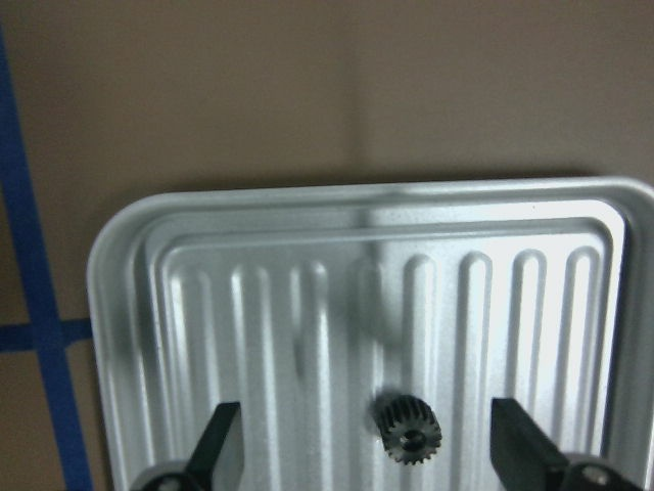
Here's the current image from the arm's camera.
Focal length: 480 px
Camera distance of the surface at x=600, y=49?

16 centimeters

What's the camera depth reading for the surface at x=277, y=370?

17 centimeters

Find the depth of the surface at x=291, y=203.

16 centimeters

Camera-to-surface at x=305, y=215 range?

16 centimeters

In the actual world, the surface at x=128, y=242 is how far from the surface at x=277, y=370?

7 centimeters

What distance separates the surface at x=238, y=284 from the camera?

17 centimeters

